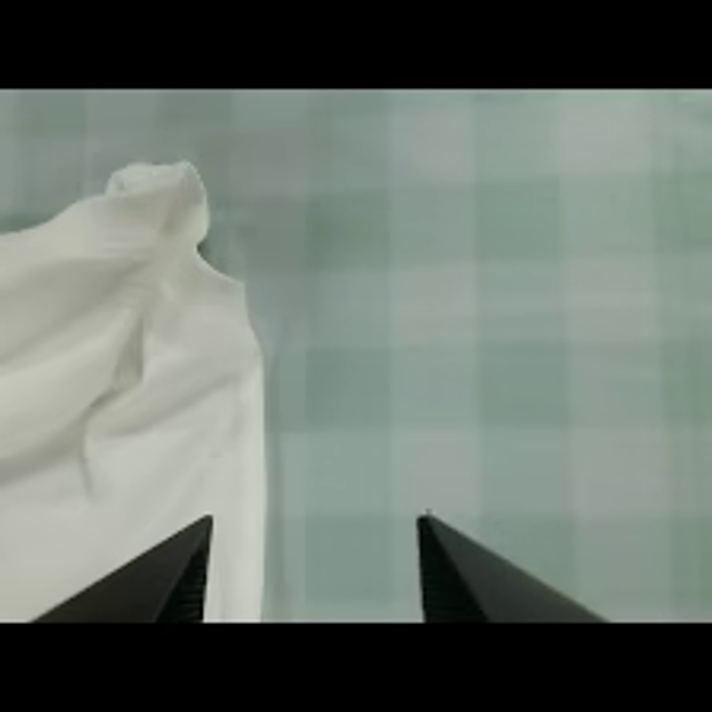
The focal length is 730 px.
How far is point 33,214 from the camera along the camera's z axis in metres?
0.381

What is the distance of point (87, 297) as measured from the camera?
0.363 m

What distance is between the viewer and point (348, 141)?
36.3cm

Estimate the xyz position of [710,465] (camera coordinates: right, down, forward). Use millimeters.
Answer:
(164, 29, 300)

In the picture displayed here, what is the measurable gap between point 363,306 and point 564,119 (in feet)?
0.414

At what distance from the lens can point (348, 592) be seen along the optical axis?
325mm

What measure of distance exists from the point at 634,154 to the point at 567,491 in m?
0.155

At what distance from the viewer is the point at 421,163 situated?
35.2 cm

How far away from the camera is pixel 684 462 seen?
302 mm

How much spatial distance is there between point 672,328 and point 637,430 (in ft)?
0.152

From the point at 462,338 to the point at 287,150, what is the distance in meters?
0.132

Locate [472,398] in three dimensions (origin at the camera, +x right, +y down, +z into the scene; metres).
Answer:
(0.073, 0.001, 0.326)

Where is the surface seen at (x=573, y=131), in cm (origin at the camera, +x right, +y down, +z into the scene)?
(12.2, -12.2, 33.6)

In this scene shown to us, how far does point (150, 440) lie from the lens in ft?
1.157

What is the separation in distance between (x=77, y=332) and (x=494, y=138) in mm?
222

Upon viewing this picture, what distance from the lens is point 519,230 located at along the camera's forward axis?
1.095ft

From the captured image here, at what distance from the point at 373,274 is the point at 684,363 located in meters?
0.140

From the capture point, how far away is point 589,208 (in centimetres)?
32.9
